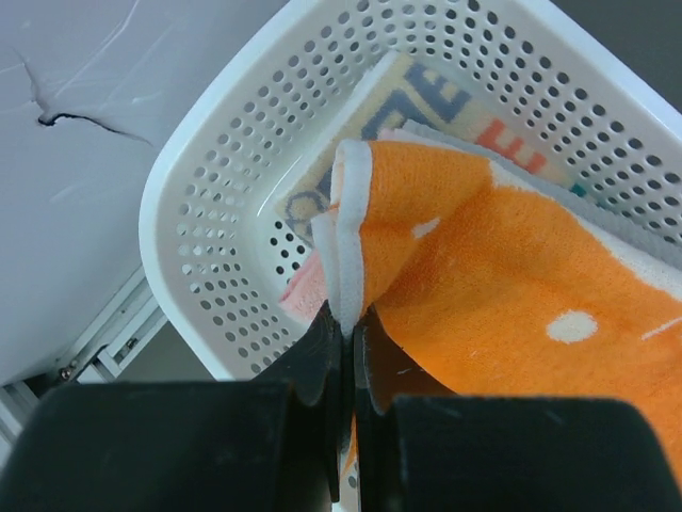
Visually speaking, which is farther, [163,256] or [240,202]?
[240,202]

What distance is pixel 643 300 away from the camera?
19.7cm

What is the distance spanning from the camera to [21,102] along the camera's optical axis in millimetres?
197

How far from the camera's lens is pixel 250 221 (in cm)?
29.5

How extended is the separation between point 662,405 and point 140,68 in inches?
12.78

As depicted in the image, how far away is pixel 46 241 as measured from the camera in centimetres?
27.6

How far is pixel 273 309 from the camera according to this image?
0.939 ft

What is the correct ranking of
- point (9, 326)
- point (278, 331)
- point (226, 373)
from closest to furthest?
point (226, 373)
point (278, 331)
point (9, 326)

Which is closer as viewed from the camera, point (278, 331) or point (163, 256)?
point (163, 256)

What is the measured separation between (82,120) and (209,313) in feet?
0.42

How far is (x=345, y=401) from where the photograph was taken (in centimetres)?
9.7

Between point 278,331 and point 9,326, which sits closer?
point 278,331

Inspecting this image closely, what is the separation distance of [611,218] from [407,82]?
137 millimetres

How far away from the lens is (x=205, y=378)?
1.055 feet

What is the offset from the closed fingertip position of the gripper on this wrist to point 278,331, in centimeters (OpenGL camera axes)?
(-4.6, -3.0, -12.5)

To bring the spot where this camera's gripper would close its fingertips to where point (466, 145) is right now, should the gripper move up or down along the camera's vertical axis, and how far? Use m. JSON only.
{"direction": "up", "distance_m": 0.083}

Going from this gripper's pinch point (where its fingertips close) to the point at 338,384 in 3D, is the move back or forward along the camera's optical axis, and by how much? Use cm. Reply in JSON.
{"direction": "back", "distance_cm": 6.9}

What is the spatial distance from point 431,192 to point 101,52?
18.1 cm

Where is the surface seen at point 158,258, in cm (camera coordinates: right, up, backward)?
(-10.2, -0.1, -22.5)

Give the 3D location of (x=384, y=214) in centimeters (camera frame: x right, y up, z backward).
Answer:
(1.3, 1.4, -14.3)

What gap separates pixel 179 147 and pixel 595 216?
0.748 ft

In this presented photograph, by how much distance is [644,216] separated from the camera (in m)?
0.23

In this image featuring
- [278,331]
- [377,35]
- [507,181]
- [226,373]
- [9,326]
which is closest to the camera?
[507,181]

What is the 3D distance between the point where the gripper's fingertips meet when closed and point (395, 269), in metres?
0.02

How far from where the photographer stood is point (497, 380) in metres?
0.20

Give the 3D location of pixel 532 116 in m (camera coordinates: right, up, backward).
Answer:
(0.108, 0.081, -0.241)

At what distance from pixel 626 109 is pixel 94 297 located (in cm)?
40.3
